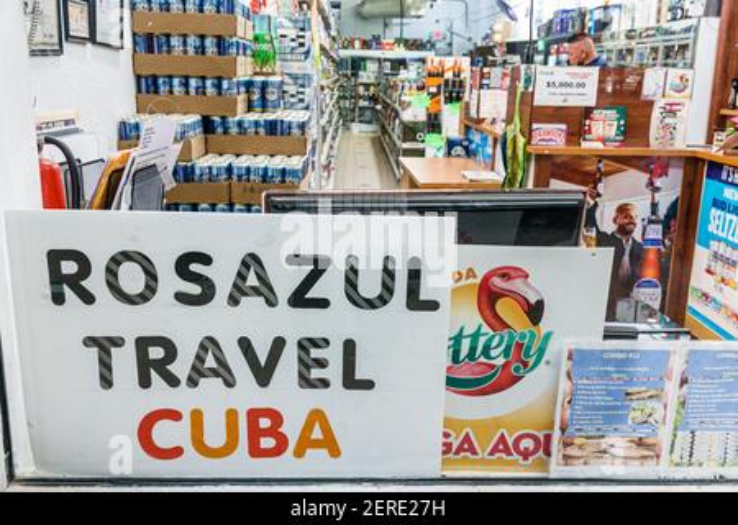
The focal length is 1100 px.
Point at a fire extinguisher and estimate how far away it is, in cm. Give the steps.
Pixel: (56, 178)
Edges: (50, 136), (66, 207)
Apparent size = sqrt((66 - 50)^2 + (207 - 136)^2) = 73 px
Actual size ≈ 21.2 cm
Depth = focal length * actual size / apparent size = 1100 * 21.2 / 73 = 319.5 cm
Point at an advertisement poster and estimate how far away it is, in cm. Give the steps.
Pixel: (514, 351)
Edges: (476, 473), (546, 248)
Apparent size = sqrt((546 - 476)^2 + (473 - 248)^2) = 236 px
Actual size ≈ 53.2 cm
Depth = focal length * actual size / apparent size = 1100 * 53.2 / 236 = 248.0 cm
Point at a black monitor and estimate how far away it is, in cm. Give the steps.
Pixel: (464, 207)
Edges: (264, 197), (583, 220)
Apparent size = sqrt((583 - 264)^2 + (220 - 197)^2) = 320 px
Actual size ≈ 78.9 cm
Depth = focal length * actual size / apparent size = 1100 * 78.9 / 320 = 271.2 cm
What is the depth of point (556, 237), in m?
2.725
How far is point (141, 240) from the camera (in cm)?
240.5
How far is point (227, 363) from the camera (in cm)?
244.6
